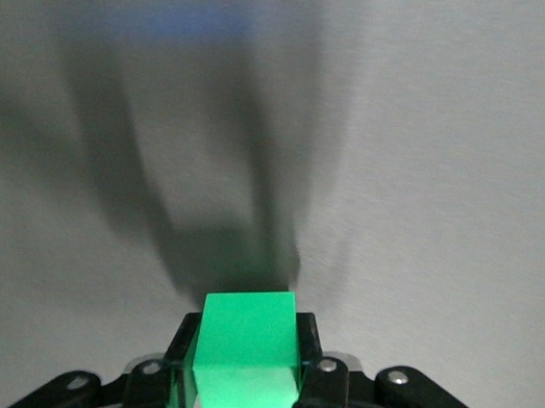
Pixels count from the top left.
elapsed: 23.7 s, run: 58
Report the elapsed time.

23.7 s

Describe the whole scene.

A black gripper with silver screws reaches in from the bottom edge and holds a green block between its fingers. Behind it is a plain grey surface, with dark, blurry shadows spreading upward from the block. There is a faint bluish tint near the top edge.

How far apart, point to point, are the spot at pixel (152, 119) and the spot at pixel (158, 235) in meters? Answer in JSON.

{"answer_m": 0.044}

I'm wondering how far the spot at pixel (22, 2) is from the green cube at (246, 357). Report lengths in meters. Answer in JSON.

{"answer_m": 0.122}

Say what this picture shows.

A bright green block is held between the black jaws of a gripper, in front of a plain grey surface with dark shadows on it.

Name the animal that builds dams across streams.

The beaver builds dams across streams.

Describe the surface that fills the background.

It is a plain, pale grey surface with a slightly textured look.

